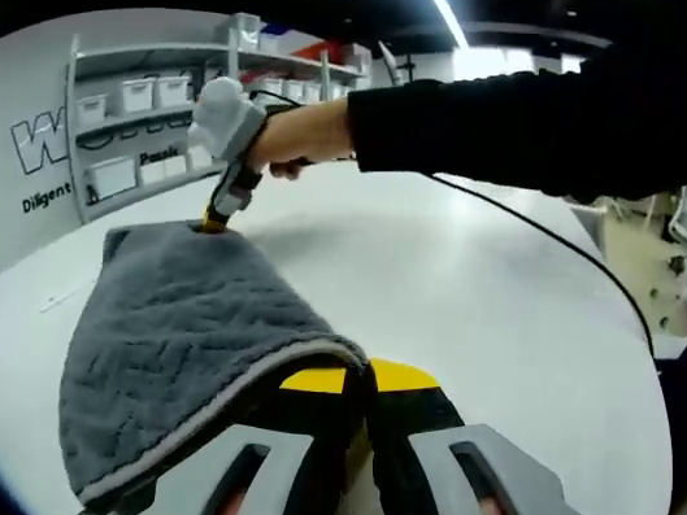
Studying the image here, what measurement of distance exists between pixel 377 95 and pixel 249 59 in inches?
110.66

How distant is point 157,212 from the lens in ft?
1.919

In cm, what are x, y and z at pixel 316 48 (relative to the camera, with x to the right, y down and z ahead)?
(-47.5, -325.4, 340.2)

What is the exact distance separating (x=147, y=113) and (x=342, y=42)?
12.748ft

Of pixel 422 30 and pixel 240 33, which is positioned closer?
pixel 240 33

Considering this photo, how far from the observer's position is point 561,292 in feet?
0.584

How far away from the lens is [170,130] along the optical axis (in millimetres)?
2043

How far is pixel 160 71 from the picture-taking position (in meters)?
1.689

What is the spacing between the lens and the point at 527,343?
143mm

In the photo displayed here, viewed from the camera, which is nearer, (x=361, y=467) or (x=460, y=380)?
(x=361, y=467)

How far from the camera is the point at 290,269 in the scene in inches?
10.58

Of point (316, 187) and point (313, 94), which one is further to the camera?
point (313, 94)

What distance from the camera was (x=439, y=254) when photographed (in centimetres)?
26.7

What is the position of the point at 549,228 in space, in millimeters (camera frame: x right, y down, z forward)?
(280, -35, 297)

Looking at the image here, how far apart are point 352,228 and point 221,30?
2.917m

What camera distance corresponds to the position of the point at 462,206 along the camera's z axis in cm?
40.5

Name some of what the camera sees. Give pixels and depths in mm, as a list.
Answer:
- white table [456, 306]: 190 mm

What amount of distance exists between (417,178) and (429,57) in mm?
5529
